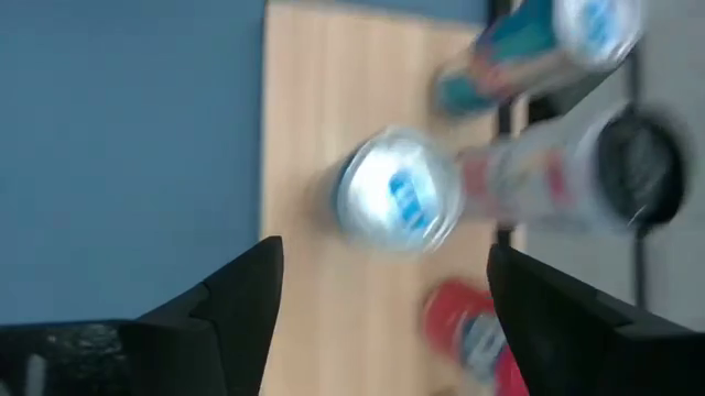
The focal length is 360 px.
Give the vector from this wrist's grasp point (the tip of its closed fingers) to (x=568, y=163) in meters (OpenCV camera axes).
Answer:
(0.082, -0.035, 0.046)

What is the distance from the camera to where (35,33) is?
26.3cm

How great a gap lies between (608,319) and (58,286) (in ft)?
1.110

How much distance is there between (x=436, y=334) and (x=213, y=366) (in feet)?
0.752

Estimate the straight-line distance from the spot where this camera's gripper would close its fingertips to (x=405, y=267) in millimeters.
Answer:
190

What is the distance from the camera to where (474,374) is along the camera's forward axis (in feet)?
0.722

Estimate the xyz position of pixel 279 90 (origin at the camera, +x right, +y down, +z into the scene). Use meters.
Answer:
(-0.058, -0.081, 0.265)

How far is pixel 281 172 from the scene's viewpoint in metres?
0.266

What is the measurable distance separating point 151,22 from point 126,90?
59 mm

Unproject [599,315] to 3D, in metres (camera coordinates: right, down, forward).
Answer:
(0.045, 0.021, 0.066)

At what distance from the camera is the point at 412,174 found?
15.1 cm

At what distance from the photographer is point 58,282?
265 mm

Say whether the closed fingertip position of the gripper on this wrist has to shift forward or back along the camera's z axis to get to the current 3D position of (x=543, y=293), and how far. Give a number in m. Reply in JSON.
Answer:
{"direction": "back", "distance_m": 0.030}

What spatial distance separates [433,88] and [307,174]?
0.423 feet

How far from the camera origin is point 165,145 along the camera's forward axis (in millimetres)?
286

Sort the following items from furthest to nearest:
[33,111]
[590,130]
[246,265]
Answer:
1. [33,111]
2. [590,130]
3. [246,265]

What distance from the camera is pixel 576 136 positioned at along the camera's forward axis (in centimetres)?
15.5

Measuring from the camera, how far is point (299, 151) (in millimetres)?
269

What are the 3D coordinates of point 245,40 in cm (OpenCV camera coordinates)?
(-9.5, -13.7, 30.3)

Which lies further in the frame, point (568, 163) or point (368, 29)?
point (368, 29)

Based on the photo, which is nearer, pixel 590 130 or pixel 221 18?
pixel 590 130

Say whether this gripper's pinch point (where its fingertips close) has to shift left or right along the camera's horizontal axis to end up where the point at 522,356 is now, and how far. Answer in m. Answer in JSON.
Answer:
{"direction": "right", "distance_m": 0.030}

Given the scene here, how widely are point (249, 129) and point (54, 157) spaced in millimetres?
144

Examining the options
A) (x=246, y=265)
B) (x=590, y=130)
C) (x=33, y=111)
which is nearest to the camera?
(x=246, y=265)

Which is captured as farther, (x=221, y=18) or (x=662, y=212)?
(x=221, y=18)

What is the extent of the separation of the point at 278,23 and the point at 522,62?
17.5 cm

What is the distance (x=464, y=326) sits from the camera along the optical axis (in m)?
0.233
